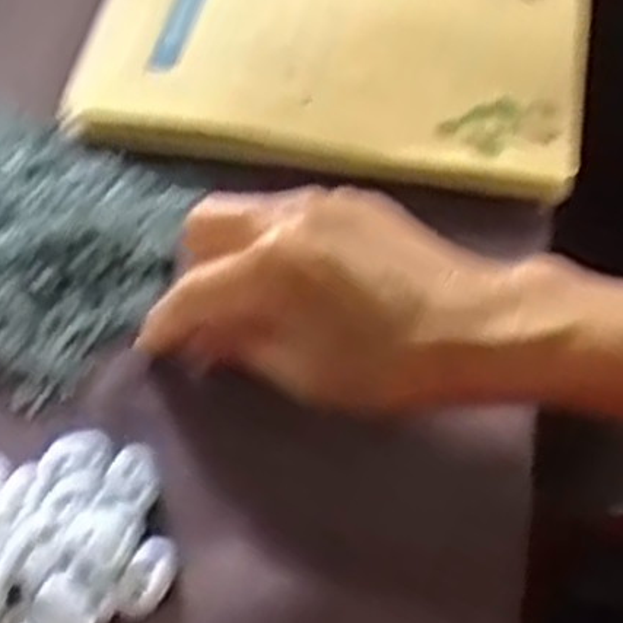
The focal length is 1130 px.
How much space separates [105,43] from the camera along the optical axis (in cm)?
48.2

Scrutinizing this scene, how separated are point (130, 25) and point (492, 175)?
0.17 m

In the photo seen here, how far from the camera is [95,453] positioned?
1.265ft

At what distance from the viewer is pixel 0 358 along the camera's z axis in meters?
0.41

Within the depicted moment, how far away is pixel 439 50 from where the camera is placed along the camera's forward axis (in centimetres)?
48.3

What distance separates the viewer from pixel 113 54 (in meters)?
0.48

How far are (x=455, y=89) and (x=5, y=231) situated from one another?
192 mm

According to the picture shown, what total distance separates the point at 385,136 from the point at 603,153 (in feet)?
1.08

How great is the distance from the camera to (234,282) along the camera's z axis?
1.178 feet

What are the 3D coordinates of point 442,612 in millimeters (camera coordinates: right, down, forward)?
(42, 96, 355)

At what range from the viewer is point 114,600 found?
1.159 ft

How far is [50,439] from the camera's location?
1.278 feet

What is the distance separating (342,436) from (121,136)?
16.6 cm

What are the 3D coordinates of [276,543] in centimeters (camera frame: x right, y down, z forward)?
(-1.1, 7.6, 36.6)

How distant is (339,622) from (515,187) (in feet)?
0.63

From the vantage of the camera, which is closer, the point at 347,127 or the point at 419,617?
the point at 419,617

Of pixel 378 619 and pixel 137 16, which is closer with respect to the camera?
pixel 378 619

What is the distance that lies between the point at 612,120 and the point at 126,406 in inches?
17.09

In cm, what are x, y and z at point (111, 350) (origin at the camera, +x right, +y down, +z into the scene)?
(-7.4, 1.5, 41.6)

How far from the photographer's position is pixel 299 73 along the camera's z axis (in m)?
0.48
